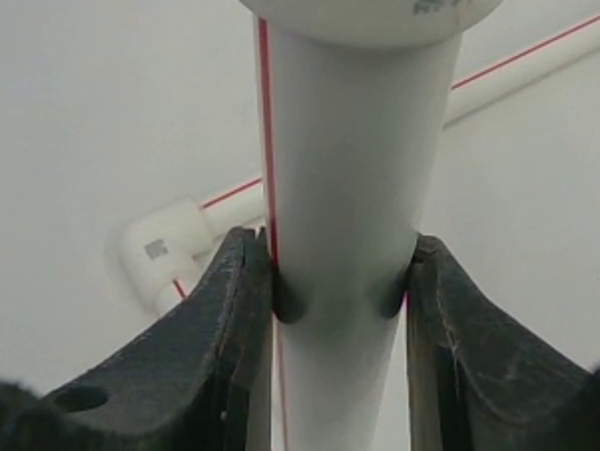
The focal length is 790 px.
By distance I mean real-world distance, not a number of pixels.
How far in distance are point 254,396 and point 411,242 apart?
0.037 m

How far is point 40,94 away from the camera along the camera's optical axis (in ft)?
1.723

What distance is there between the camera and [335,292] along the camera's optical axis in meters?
0.126

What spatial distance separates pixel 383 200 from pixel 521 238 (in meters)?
0.373

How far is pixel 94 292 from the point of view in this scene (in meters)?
0.449

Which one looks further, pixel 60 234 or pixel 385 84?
pixel 60 234

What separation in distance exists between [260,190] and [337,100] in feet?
1.205

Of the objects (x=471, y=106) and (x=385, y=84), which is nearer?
(x=385, y=84)

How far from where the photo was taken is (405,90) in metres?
0.088

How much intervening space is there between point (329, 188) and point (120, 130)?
42.4 centimetres

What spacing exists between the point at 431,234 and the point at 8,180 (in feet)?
0.849

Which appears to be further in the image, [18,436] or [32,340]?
[32,340]

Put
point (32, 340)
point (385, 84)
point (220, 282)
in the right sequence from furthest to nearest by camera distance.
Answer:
point (32, 340) > point (220, 282) > point (385, 84)

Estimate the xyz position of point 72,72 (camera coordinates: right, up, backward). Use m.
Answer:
(-0.153, 0.104, -0.535)

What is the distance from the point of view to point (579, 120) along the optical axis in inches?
19.88

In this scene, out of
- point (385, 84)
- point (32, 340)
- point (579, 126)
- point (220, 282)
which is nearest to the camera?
point (385, 84)

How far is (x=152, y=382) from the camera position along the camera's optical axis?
82 millimetres

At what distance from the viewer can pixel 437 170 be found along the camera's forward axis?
486mm

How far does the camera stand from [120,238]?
46.7cm

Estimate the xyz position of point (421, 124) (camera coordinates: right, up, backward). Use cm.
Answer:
(1.5, 1.3, -9.6)

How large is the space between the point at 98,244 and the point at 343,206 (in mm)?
379

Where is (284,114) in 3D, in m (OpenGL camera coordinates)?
(-0.002, 0.014, -0.095)

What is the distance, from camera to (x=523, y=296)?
17.37 inches
